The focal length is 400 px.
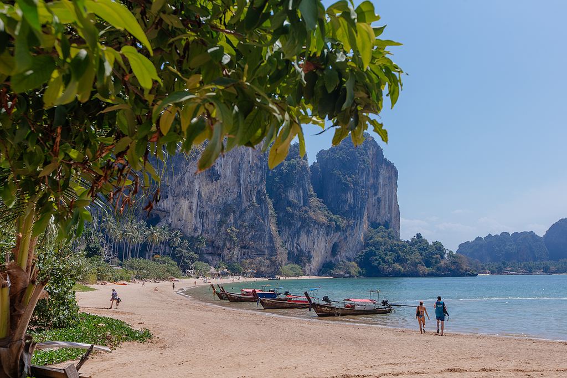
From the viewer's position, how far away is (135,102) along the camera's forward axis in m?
1.44

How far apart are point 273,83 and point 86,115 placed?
910mm

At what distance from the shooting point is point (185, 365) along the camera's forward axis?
852 centimetres

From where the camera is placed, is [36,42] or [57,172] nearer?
[36,42]

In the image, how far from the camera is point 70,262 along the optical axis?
31.5 ft

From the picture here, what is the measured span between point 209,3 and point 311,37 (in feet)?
2.90

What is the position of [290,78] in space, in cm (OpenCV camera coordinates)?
(2, -37, 134)

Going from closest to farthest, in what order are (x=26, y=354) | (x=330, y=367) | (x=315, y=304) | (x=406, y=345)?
(x=26, y=354) → (x=330, y=367) → (x=406, y=345) → (x=315, y=304)

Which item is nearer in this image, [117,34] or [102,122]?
[117,34]

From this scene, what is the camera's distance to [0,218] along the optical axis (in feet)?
8.36

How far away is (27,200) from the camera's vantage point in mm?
2293

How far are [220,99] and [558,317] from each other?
33.0 metres

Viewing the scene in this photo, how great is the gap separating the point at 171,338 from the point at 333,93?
12303 mm

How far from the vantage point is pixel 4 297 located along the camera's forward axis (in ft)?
9.74

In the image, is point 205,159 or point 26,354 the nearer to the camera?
point 205,159

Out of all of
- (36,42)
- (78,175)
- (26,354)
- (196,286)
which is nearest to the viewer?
(36,42)

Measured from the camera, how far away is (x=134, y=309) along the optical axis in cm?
2189

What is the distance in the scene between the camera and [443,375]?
27.9 ft

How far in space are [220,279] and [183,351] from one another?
68.3 meters

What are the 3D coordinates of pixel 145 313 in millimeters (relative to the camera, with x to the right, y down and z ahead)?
(-6785, 6105, 19797)

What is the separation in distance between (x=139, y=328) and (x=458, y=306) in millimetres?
30679

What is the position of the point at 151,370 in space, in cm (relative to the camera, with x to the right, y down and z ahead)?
(-252, 347, 771)

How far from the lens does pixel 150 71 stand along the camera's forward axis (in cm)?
83
